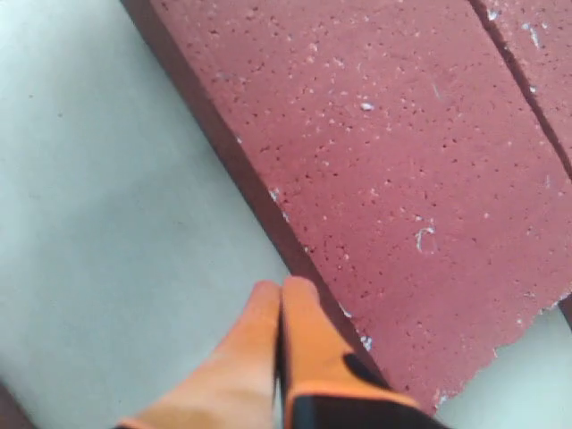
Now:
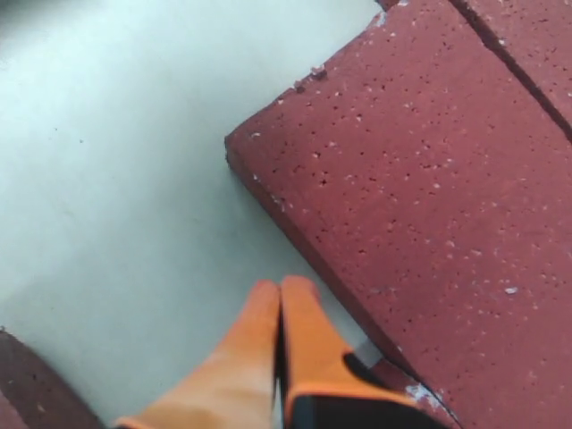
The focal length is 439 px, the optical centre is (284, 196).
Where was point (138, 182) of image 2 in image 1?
[123, 169]
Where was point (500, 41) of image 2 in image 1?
[531, 87]
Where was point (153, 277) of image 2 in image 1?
[126, 278]
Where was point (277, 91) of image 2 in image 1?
hidden
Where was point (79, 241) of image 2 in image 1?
[46, 227]
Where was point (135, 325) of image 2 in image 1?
[99, 329]
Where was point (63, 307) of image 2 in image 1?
[18, 299]
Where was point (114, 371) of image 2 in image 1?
[69, 378]
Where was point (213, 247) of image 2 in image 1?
[197, 252]
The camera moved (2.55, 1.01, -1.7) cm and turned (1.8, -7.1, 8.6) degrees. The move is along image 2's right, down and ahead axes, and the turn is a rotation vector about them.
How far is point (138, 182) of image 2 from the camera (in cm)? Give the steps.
Same point in image 1: (123, 169)
Lens distortion: small
With the camera's turn undone = (123, 169) rotated by (-1.8, 7.1, -8.6) degrees = (181, 203)
Disparity in x = 181 - 138 = 43 px
Pixels from centre = 181 - 284 = -103 px
Depth = (focal length * move right - pixels from centre * move ahead) / disparity = (439 * 2.55 - (-103) * (-1.7)) / 43 = (1119.45 - 175.1) / 43 = 944.35 / 43 = 22.0 cm
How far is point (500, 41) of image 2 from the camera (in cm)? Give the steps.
Same point in image 1: (531, 87)
Lens distortion: small
With the camera's turn undone = (531, 87) rotated by (-1.8, 7.1, -8.6) degrees = (585, 51)
Disparity in x = 585 - 500 = 85 px
Pixels from centre = 585 - 284 = 301 px
Depth = (focal length * move right - pixels from centre * move ahead) / disparity = (439 * 2.55 - 301 * (-1.7)) / 85 = (1119.45 - (-511.7)) / 85 = 1631.15 / 85 = 19.2 cm
